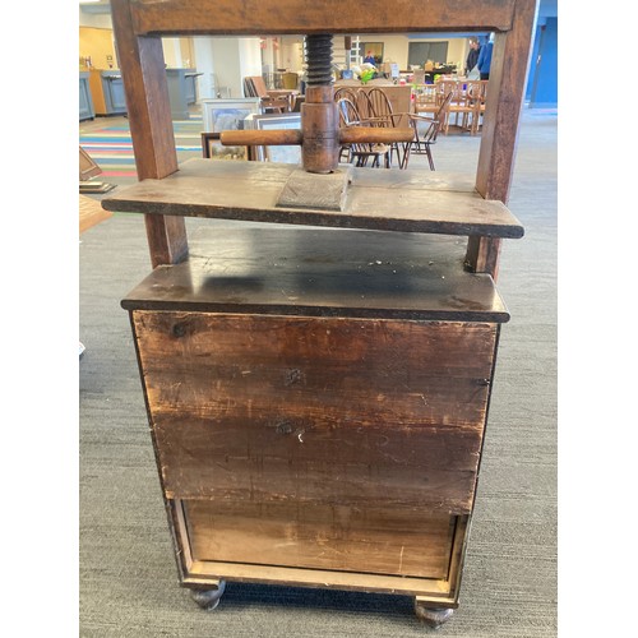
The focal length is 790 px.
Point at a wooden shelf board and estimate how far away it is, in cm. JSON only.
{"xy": [359, 212], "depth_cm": 126.1}
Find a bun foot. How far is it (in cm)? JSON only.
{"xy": [431, 614], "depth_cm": 157.0}
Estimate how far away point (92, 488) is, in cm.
199.6
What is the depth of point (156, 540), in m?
1.82
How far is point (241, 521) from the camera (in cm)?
155.3
